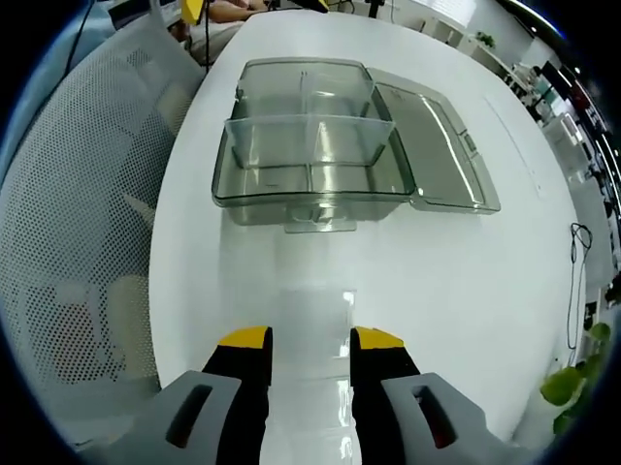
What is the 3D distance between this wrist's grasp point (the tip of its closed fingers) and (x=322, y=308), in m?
0.02

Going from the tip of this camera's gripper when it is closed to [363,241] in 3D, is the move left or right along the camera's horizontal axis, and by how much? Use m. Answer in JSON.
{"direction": "right", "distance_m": 0.035}

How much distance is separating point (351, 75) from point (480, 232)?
0.21 metres

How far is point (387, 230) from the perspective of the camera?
0.509 feet

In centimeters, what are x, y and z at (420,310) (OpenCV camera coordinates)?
(8.7, 5.8, 13.9)

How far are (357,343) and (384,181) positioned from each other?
0.11 m

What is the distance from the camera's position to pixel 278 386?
11.8cm

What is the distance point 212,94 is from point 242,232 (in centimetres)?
19.7

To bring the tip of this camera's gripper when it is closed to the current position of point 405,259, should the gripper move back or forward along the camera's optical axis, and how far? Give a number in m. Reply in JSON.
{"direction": "forward", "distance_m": 0.024}

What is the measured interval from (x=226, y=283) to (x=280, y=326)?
49 mm

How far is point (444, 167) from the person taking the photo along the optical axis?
14.7cm

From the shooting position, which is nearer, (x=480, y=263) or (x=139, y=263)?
(x=139, y=263)

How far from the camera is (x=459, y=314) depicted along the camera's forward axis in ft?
0.46

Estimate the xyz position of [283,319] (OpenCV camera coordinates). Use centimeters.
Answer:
(-1.9, 5.6, 13.2)

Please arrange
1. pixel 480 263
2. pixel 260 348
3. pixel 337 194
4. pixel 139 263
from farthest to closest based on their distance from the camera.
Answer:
pixel 480 263 > pixel 139 263 > pixel 337 194 > pixel 260 348

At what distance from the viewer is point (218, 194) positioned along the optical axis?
0.335ft

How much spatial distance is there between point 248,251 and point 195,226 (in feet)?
0.17

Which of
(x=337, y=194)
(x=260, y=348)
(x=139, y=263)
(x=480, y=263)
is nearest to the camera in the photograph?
(x=260, y=348)

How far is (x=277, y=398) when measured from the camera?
11.4 cm

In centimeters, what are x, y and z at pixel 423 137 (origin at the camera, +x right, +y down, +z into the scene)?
(10.5, -9.4, 15.4)

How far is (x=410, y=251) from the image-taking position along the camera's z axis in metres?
0.15

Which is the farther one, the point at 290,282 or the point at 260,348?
the point at 290,282

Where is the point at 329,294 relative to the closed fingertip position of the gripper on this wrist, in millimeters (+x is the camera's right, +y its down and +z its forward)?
(9, -22, 14)

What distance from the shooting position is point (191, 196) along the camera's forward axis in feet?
0.50

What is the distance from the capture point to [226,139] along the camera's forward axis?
4.51 inches

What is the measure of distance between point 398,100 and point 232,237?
0.21 m

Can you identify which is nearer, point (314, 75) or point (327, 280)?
point (327, 280)
